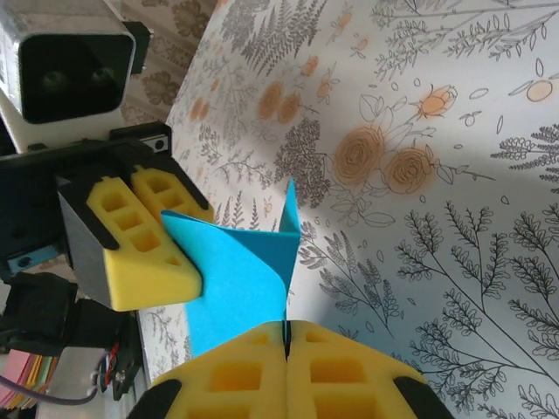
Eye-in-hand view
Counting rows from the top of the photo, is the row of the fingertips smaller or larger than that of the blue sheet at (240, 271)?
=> larger
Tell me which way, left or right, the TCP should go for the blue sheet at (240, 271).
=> left
